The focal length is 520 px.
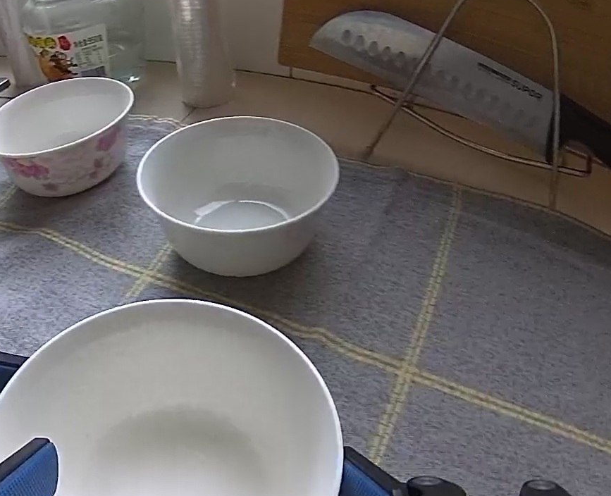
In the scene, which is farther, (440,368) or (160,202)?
(160,202)

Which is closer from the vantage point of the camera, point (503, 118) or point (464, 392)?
point (464, 392)

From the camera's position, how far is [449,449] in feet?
0.733

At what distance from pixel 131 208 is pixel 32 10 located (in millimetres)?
238

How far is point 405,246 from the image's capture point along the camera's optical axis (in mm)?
318

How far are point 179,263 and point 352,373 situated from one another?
0.392 ft

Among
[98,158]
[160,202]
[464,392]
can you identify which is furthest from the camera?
[98,158]

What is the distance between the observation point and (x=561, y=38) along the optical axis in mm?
301

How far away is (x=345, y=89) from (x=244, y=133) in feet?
0.596

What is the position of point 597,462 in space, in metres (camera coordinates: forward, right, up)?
(0.220, 0.154, -0.098)

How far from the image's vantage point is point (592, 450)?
224 mm

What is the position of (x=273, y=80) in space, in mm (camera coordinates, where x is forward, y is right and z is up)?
(478, -24, 158)

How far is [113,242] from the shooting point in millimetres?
310

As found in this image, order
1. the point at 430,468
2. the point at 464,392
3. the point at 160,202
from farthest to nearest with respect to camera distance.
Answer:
the point at 160,202 > the point at 464,392 > the point at 430,468

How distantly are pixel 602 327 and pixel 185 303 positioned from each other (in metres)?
0.255

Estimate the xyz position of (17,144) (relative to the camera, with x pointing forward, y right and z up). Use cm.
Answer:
(34.4, -20.9, 8.4)

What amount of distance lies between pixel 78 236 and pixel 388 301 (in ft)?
0.631

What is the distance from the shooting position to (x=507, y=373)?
0.837 ft

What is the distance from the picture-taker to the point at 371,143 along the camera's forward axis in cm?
37.9

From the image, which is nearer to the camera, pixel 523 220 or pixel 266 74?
pixel 523 220

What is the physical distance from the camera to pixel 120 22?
41.0 cm

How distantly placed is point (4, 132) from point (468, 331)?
0.339m

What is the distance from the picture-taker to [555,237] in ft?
1.089
